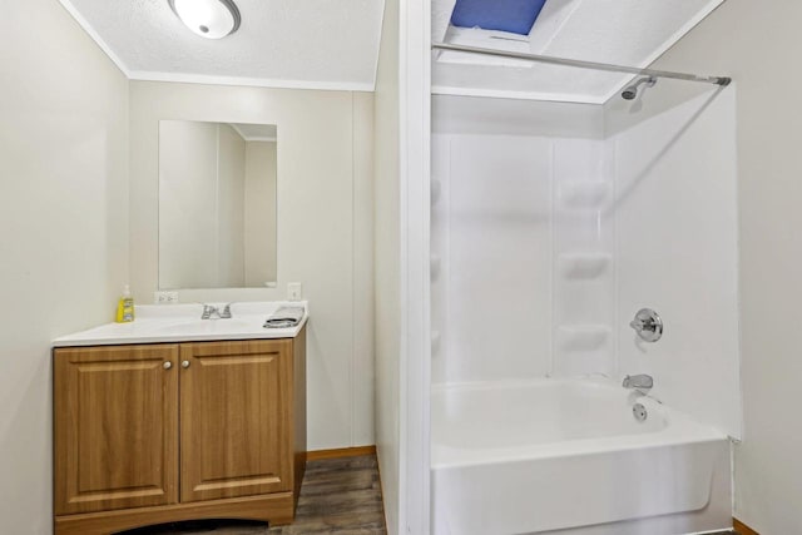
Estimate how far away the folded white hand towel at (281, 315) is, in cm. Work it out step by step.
Opposite edges: (266, 320), (303, 318)
Physical size ≈ 19.1 cm
Size in the image = √((303 - 266)² + (320 - 318)²) = 37 px
Focal length ≈ 350 px
Depth = focal length × physical size / size in the image = 350 × 19.1 / 37 = 180.7 cm
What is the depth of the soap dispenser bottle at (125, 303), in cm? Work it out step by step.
Opposite edges: (127, 285), (123, 323)
Physical size ≈ 20.9 cm
Size in the image = √((127 - 123)² + (323 - 285)²) = 38 px
Depth = focal length × physical size / size in the image = 350 × 20.9 / 38 = 192.5 cm
